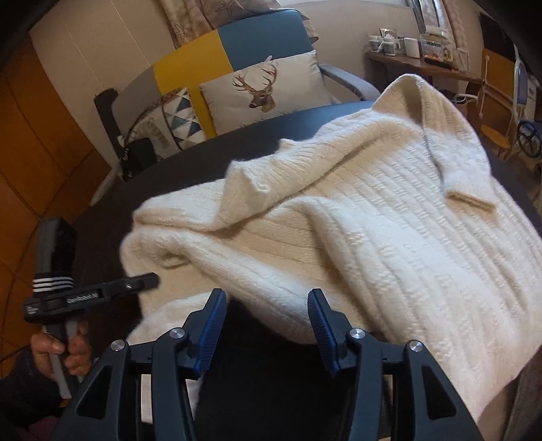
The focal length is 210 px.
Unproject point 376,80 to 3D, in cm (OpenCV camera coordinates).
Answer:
(65.7, -93.0, 85.4)

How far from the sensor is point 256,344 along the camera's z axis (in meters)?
0.17

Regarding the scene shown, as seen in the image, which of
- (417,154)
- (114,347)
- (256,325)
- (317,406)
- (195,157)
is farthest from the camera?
(195,157)

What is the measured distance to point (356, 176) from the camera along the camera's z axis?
0.23 m

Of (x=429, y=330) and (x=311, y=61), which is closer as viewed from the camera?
(x=429, y=330)

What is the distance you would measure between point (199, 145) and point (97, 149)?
4.769 ft

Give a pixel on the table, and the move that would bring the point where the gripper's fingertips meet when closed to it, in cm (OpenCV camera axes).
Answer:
(203,163), offset (-13.1, -18.6, 26.7)

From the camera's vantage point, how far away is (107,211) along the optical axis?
0.49 meters

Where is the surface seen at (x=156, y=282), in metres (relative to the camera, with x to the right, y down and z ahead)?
(-0.117, 0.049, 0.196)

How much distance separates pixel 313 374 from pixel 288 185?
0.605ft

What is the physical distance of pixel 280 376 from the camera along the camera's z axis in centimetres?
14.9

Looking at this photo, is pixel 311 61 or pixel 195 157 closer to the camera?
pixel 195 157

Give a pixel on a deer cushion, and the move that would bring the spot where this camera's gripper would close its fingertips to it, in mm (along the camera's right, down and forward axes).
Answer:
(264, 90), offset (-9, -600, 533)

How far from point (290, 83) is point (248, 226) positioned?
73.6 centimetres

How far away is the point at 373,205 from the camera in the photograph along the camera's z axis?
7.64 inches

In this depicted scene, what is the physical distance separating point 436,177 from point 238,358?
0.30 metres

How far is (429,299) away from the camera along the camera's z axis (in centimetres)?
9.5

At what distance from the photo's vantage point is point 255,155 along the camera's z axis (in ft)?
1.14

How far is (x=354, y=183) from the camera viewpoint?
221 millimetres
